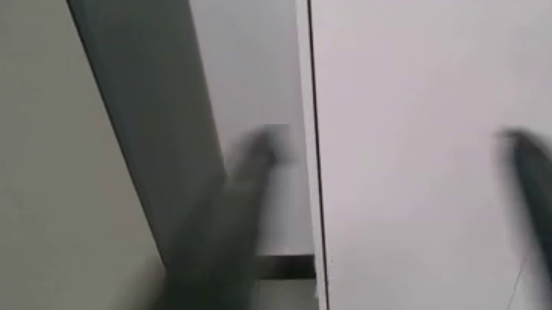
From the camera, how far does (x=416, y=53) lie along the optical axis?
0.307 metres

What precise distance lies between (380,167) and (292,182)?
295mm

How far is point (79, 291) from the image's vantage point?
0.490 meters

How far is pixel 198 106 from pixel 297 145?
13.5cm

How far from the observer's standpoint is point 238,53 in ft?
1.788

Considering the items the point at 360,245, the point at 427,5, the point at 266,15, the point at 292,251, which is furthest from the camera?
the point at 292,251

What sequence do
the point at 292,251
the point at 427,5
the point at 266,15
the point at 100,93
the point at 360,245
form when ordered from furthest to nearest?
1. the point at 292,251
2. the point at 266,15
3. the point at 360,245
4. the point at 100,93
5. the point at 427,5

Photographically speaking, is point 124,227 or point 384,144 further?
point 124,227

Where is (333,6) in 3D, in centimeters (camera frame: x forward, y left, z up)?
(29.5, -3.5, 8.9)

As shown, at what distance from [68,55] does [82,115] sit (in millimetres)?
46

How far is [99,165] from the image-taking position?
0.390 m

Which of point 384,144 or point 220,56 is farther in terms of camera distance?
point 220,56

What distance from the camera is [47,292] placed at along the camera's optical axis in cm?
49.5

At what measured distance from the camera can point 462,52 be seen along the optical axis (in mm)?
302

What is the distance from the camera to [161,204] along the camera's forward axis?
17.41 inches

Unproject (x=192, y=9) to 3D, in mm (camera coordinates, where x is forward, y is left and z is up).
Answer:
(519, 82, 147)

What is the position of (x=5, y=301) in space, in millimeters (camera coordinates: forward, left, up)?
(507, 253, -140)

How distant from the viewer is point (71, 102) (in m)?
0.355

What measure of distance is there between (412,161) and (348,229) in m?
0.090

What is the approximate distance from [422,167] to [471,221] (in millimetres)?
77

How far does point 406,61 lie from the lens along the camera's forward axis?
12.24 inches

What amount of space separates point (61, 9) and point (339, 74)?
0.560 feet

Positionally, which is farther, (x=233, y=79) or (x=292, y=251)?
(x=292, y=251)
